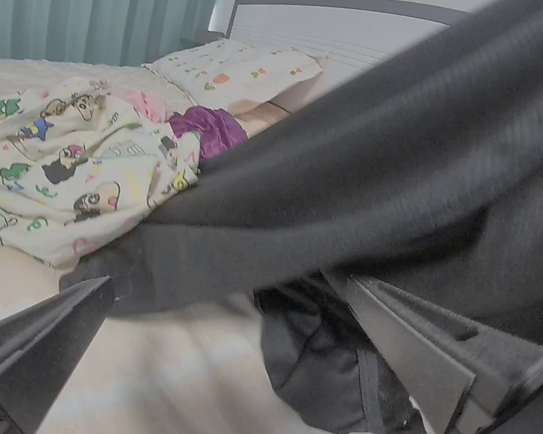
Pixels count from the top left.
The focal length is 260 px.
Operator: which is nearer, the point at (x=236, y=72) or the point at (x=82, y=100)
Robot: The point at (x=82, y=100).
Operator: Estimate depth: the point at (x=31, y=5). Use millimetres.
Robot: The depth is 612 mm.
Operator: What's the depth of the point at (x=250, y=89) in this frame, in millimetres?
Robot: Roughly 646 mm.
